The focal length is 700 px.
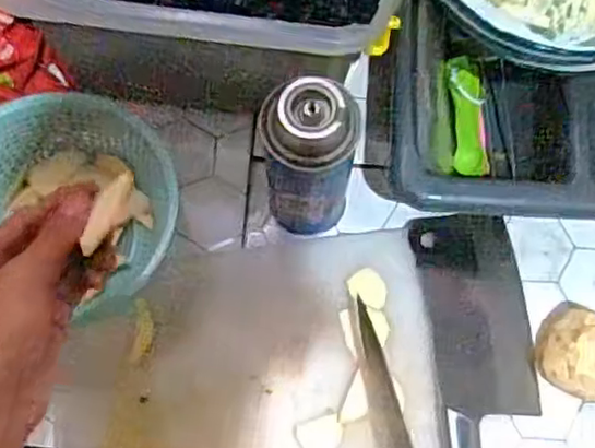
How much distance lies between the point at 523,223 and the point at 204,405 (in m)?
0.306

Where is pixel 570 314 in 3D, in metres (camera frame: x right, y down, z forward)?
(0.214, 0.071, 0.547)

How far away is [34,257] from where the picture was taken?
0.364 metres

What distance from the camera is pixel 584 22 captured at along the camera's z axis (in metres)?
0.483

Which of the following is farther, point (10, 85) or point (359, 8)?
point (10, 85)

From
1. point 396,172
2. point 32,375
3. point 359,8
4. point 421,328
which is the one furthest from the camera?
point 421,328

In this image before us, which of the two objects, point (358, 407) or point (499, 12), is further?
point (358, 407)

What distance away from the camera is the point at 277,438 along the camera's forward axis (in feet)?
1.796

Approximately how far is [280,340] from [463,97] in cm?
25.5

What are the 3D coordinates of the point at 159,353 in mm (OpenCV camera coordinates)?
(-110, 104, 560)

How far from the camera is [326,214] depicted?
1.930 feet

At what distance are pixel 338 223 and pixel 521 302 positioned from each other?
165 millimetres

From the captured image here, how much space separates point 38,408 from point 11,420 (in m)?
0.019

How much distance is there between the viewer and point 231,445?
1.812ft

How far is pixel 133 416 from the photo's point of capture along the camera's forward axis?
0.552 meters

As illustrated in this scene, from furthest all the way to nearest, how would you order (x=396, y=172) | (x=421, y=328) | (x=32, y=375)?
(x=421, y=328) > (x=396, y=172) > (x=32, y=375)

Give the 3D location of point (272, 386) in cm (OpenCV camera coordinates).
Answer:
(-2.0, 12.9, 55.6)

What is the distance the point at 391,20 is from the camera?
478 millimetres

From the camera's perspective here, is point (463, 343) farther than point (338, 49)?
Yes

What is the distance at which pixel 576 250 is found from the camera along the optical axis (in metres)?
0.593

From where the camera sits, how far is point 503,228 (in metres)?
0.591

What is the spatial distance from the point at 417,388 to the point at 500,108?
0.788ft

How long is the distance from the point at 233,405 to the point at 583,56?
1.204 ft
